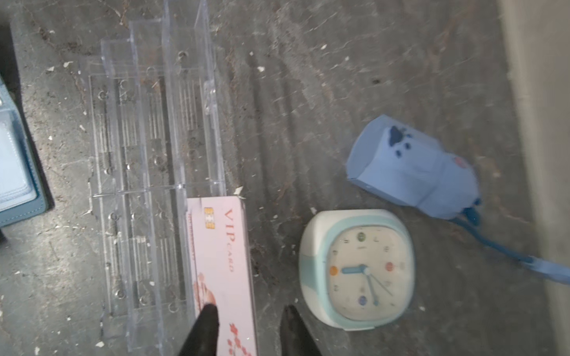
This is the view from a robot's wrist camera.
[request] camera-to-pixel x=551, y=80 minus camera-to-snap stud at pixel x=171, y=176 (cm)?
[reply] The camera can't see the snap stud from here.
[request] Give the depth of pixel x=177, y=347 relative to the camera. In cm, please.
[reply] Roughly 22.5 centimeters.
[request] Give the pixel coordinates of the mint alarm clock.
[reply] x=358, y=268
[request] Camera-to-pixel x=452, y=0 range (cm)?
[reply] Maybe 31.4 centimeters.
